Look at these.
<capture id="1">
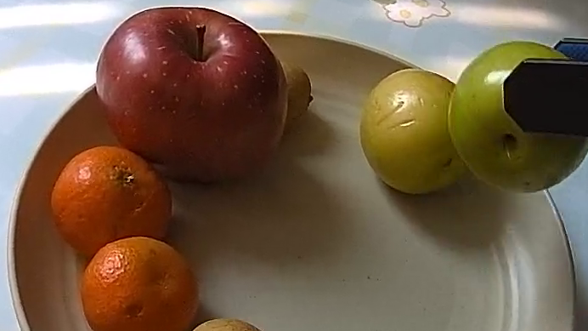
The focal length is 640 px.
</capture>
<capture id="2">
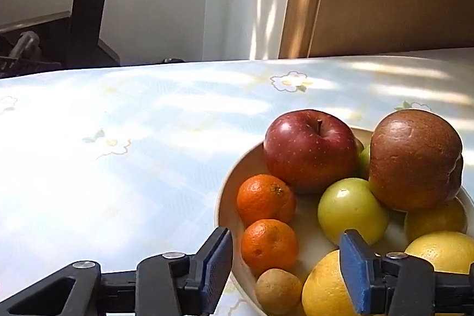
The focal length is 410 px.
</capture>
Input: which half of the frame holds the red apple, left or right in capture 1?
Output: Left
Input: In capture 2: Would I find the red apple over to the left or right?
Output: Right
